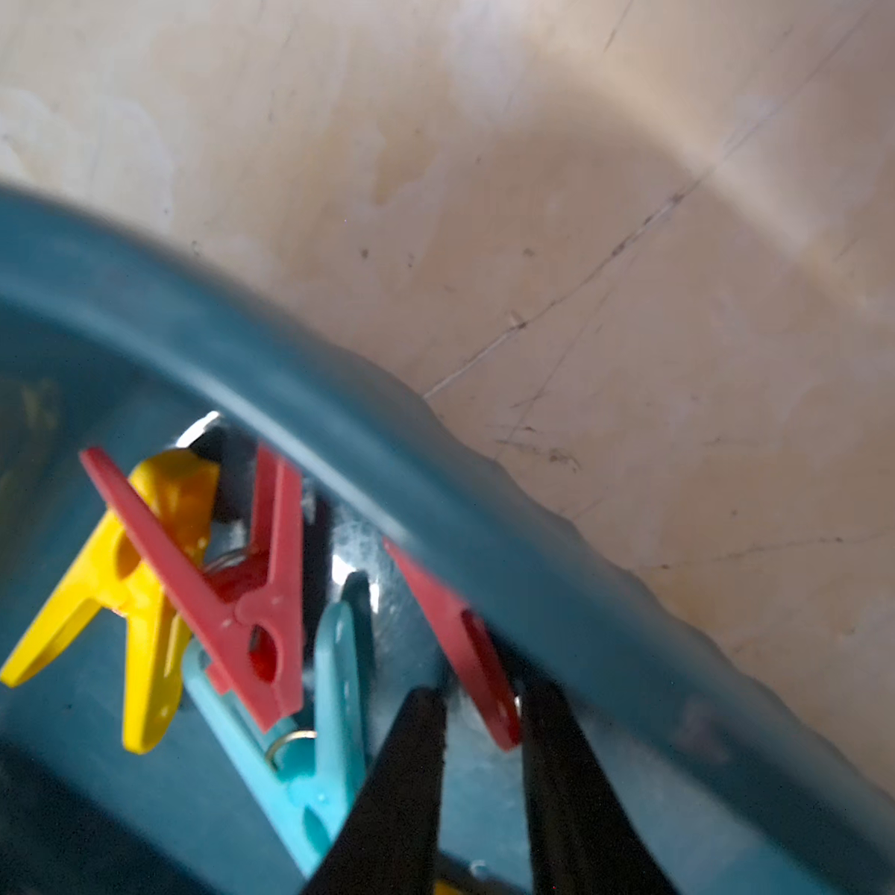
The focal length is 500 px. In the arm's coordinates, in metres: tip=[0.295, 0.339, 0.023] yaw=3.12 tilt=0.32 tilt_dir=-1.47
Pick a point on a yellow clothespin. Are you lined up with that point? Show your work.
Yellow clothespin: pixel (143, 588)
Where the gripper would land: (477, 727)
Error right in the image ≈ -0.061 m
Error up in the image ≈ 0.027 m
Image right, in the arm's axes = (cos(yaw), sin(yaw)) = (cos(3.12), sin(3.12)) = (-1.000, 0.022)
Image up, in the arm's axes = (-sin(yaw), cos(yaw)) = (-0.022, -1.000)
Move = error right × image right + error up × image up = -0.061 × (-1.000, 0.022) + 0.027 × (-0.022, -1.000) = (0.060, -0.028) m
Goal = tip + move = (0.295, 0.339) + (0.060, -0.028) = (0.355, 0.311) m
Distance to move = √(0.060² + (-0.028)²) = 0.066 m
Lined up (within 0.02 m)? 0.066 ≥ 0.02, so no
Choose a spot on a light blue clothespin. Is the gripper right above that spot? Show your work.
Light blue clothespin: pixel (334, 698)
Where the gripper would land: (477, 727)
Error right in the image ≈ -0.028 m
Error up in the image ≈ 0.005 m
Image right, in the arm's axes = (cos(yaw), sin(yaw)) = (cos(3.12), sin(3.12)) = (-1.000, 0.022)
Image up, in the arm's axes = (-sin(yaw), cos(yaw)) = (-0.022, -1.000)
Move = error right × image right + error up × image up = -0.028 × (-1.000, 0.022) + 0.005 × (-0.022, -1.000) = (0.028, -0.006) m
Goal = tip + move = (0.295, 0.339) + (0.028, -0.006) = (0.323, 0.333) m
Distance to move = √(0.028² + (-0.006)²) = 0.029 m
Lined up (within 0.02 m)? 0.029 ≥ 0.02, so no
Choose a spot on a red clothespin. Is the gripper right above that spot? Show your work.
Red clothespin: pixel (473, 659)
Where the gripper would land: (477, 727)
Error right in the image ≈ -0.001 m
Error up in the image ≈ 0.016 m
Image right, in the arm's axes = (cos(yaw), sin(yaw)) = (cos(3.12), sin(3.12)) = (-1.000, 0.022)
Image up, in the arm's axes = (-sin(yaw), cos(yaw)) = (-0.022, -1.000)
Move = error right × image right + error up × image up = -0.001 × (-1.000, 0.022) + 0.016 × (-0.022, -1.000) = (0.001, -0.016) m
Goal = tip + move = (0.295, 0.339) + (0.001, -0.016) = (0.296, 0.323) m
Distance to move = √(0.001² + (-0.016)²) = 0.016 m
Lined up (within 0.02 m)? 0.016 < 0.02, so yes
